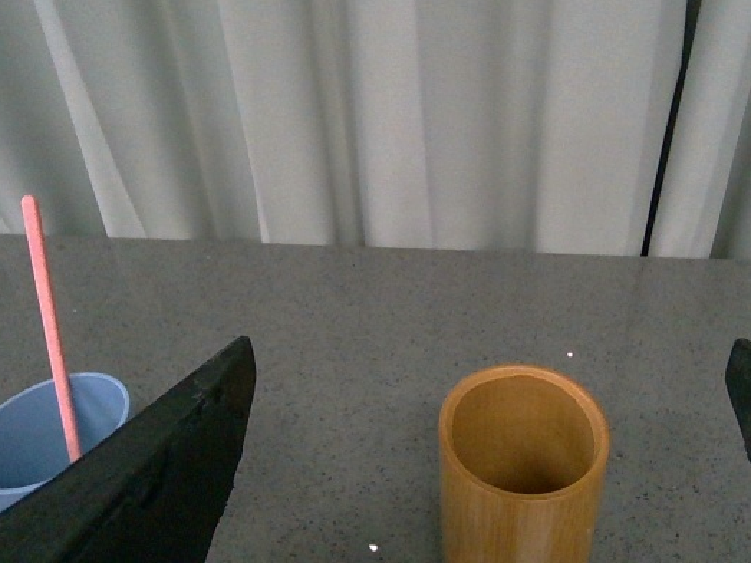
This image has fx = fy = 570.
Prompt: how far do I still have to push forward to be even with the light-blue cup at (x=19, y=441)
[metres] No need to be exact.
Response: Around 0.15 metres to go.

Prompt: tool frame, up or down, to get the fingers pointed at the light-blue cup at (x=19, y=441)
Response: You'd move down.

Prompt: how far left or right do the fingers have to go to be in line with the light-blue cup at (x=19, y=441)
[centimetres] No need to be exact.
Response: Should be 25 centimetres to the left.

